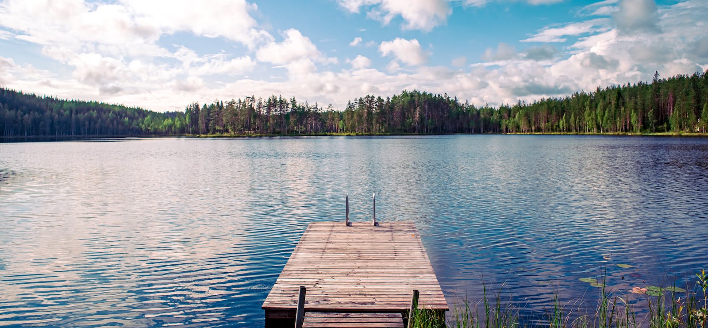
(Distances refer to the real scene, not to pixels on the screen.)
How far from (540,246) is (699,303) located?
5532 mm

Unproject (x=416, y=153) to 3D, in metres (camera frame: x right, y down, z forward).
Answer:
(10.00, -1.71, 70.38)

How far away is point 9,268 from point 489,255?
15.4 meters

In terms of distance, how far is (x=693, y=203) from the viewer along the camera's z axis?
24.3 m

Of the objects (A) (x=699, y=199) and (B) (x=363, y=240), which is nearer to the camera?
(B) (x=363, y=240)

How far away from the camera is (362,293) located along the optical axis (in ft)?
29.5

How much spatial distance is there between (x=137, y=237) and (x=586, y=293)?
16.1m

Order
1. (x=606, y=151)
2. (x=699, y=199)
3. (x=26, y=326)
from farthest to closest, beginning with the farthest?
(x=606, y=151) → (x=699, y=199) → (x=26, y=326)

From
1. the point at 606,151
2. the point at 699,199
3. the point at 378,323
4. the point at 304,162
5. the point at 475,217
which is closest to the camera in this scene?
the point at 378,323

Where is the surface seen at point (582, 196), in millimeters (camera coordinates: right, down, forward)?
(14223, 2010, 27234)

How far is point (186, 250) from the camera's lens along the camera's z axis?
51.6ft

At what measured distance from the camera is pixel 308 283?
9555mm

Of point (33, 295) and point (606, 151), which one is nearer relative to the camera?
point (33, 295)

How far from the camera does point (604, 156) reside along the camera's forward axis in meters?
58.5

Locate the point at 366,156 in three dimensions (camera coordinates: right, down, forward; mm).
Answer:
(1886, -1191, 65438)

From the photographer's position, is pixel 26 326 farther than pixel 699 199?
No

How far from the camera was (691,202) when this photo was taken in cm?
2455

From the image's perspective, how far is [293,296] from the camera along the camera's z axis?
8820mm

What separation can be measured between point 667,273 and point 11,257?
20.9 meters

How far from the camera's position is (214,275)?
12969 millimetres

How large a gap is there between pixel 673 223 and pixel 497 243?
939 centimetres

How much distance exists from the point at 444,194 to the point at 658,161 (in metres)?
36.5

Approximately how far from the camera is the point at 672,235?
1738 centimetres
